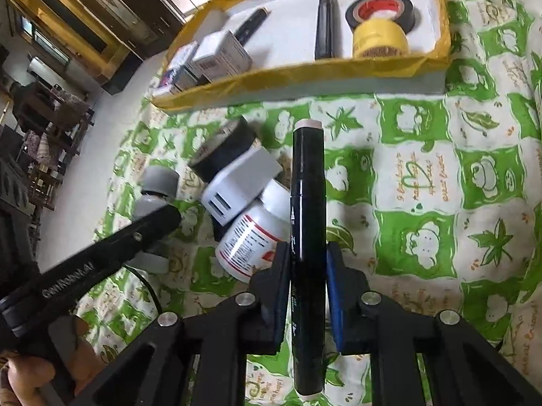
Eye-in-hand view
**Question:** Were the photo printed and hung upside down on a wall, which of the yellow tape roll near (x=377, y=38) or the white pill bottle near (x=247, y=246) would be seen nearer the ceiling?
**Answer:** The white pill bottle.

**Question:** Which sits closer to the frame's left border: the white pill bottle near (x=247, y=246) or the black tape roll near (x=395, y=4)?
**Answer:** The white pill bottle.

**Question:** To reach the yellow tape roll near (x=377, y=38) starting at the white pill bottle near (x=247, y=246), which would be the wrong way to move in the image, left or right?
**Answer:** Left.

